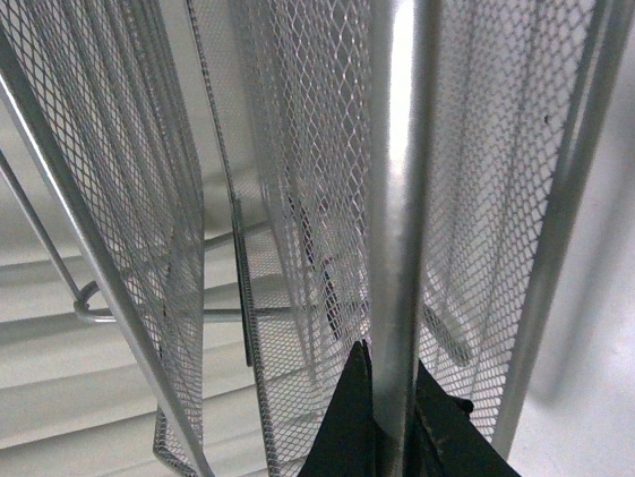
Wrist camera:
the surface at column 379, row 390 camera distance:
7.3 centimetres
the surface at column 360, row 445 camera distance:
6.6 centimetres
the surface at column 76, row 393 camera distance:
56.2 centimetres
